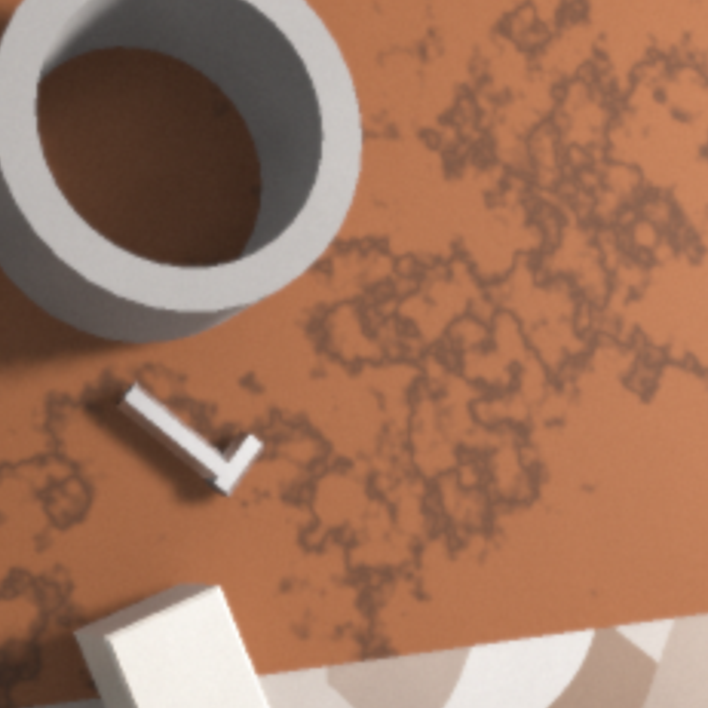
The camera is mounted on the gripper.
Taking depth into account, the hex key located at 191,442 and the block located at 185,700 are 76 mm apart.
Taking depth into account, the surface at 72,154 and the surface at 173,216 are 34 mm apart.
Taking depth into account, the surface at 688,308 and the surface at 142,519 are 197 mm apart.
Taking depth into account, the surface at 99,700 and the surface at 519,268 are 186 mm apart.
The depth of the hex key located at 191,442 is 371 mm.
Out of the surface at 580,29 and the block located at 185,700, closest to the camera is the block located at 185,700.
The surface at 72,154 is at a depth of 378 mm.
